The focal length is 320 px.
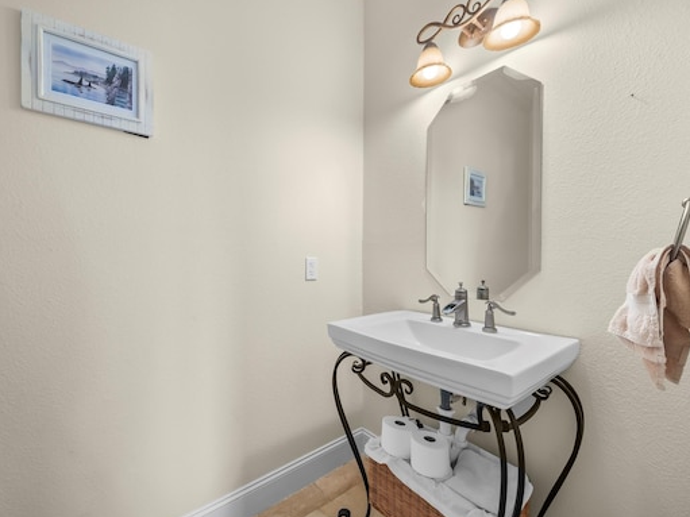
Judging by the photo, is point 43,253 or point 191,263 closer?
point 43,253

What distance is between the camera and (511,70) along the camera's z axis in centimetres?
119

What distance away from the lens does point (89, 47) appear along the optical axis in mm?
929

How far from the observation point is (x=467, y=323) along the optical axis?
1.24 metres

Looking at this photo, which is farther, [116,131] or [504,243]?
[504,243]

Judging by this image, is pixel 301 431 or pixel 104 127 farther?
pixel 301 431

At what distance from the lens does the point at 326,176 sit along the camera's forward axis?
61.7 inches

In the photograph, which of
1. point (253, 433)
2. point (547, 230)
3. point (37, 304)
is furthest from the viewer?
point (253, 433)

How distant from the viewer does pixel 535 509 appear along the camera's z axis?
1151 millimetres

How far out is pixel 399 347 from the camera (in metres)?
0.94

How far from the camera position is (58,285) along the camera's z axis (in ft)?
2.96

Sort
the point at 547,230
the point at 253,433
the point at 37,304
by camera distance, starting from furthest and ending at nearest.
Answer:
the point at 253,433
the point at 547,230
the point at 37,304

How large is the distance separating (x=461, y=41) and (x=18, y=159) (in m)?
1.50

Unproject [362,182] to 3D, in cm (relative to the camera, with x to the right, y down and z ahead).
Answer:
(8, -40, 173)

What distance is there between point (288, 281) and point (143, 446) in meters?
0.79

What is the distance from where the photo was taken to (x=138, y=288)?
3.42 ft

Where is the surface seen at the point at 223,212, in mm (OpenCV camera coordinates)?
(-478, -178, 1230)

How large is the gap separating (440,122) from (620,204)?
27.7 inches

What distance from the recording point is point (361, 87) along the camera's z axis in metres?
1.72

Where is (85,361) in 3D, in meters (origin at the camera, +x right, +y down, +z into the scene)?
(-0.81, 0.32, 0.95)

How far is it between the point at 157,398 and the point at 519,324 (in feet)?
4.24

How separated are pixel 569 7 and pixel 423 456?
150 centimetres

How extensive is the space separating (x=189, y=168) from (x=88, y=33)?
46 cm
